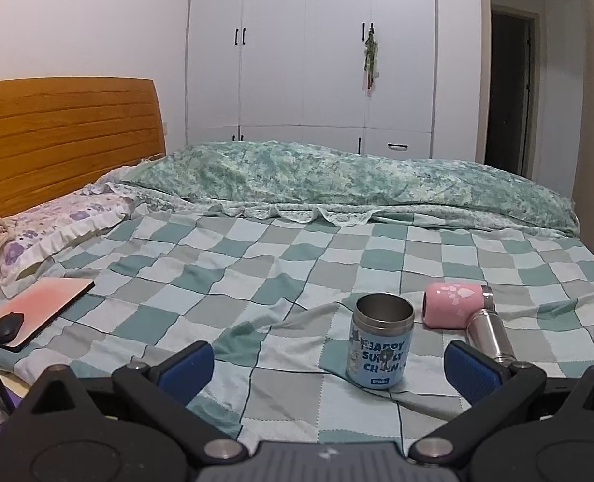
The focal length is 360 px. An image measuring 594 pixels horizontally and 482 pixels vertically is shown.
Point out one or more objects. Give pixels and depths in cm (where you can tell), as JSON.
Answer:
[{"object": "pink cup", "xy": [453, 304], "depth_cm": 53.9}, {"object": "folded green quilt", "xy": [356, 179], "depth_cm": 119.6}, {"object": "wooden headboard", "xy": [51, 135], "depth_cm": 121.5}, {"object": "blue printed steel cup", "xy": [383, 348], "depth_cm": 41.0}, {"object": "steel flask", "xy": [489, 336], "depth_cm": 46.2}, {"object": "black mouse", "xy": [8, 326]}]

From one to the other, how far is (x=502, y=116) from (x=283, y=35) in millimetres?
2471

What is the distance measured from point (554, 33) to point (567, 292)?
3.228m

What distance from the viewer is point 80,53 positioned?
53.97 inches

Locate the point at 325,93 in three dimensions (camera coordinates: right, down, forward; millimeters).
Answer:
(162, -927, 2149)

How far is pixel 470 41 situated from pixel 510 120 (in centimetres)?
173.4

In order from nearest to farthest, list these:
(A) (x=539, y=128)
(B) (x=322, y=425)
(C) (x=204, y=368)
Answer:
(C) (x=204, y=368) → (B) (x=322, y=425) → (A) (x=539, y=128)

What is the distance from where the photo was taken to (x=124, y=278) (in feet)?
2.451

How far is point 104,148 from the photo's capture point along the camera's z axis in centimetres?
154.3

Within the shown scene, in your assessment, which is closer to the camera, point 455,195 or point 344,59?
point 455,195

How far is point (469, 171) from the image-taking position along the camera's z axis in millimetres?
1168

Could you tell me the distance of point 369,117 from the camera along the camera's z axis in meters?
2.125

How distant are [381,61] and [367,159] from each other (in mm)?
1109

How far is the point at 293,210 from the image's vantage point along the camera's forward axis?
113.3cm

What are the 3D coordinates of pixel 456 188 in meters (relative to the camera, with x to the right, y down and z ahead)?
(0.512, -0.175, 1.081)

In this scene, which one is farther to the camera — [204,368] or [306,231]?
[306,231]

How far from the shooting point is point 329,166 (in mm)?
1274

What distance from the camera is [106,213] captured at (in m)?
1.077
